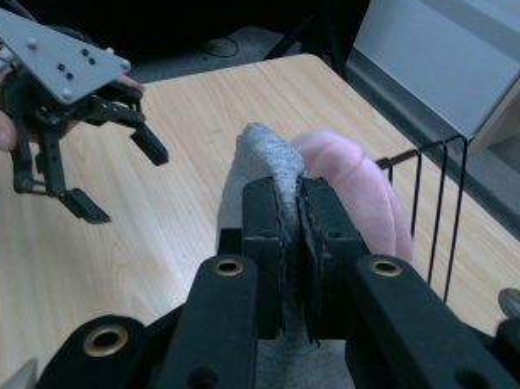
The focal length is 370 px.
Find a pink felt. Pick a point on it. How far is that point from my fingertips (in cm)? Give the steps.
Where the fingertips would meet: pixel (283, 206), depth ≈ 11.2 cm
Pink felt: pixel (339, 163), depth ≈ 25.8 cm
Forward = object depth - fingertip depth = 25.8 - 11.2 = 14.6 cm
Right of the fingertips ≈ 5.0 cm
Down from the fingertips ≈ -2.1 cm
Total distance = √(forward² + right² + down²) = √(14.6² + 5.0² + (-2.1)²) = 15.6 cm
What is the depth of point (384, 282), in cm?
6.6
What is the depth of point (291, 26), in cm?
183.2
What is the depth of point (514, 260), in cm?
46.5
